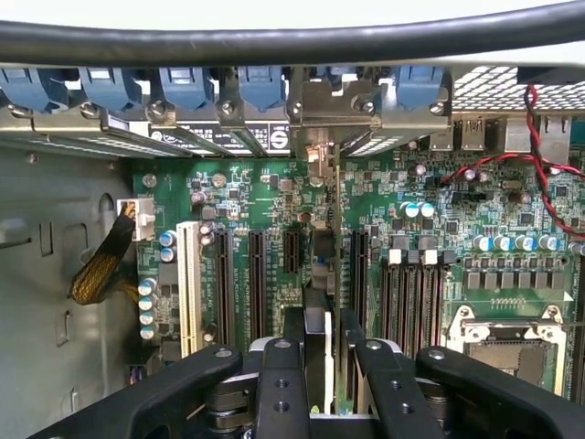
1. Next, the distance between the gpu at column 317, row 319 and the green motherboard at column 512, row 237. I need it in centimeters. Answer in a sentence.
The 3D distance between the gpu at column 317, row 319 and the green motherboard at column 512, row 237 comes to 15.2 centimeters.
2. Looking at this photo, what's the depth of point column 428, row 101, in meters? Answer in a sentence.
Point column 428, row 101 has a depth from the camera of 0.096 meters.
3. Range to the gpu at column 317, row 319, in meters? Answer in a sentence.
The gpu at column 317, row 319 has a depth from the camera of 0.137 meters.
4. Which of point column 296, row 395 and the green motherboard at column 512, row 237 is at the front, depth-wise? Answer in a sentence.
Comparing point column 296, row 395 and the green motherboard at column 512, row 237, the smaller distance from the camera belongs to point column 296, row 395.
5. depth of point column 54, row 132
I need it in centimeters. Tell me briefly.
Point column 54, row 132 is at a depth of 10.6 centimeters.
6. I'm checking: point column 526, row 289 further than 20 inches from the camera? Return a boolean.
false
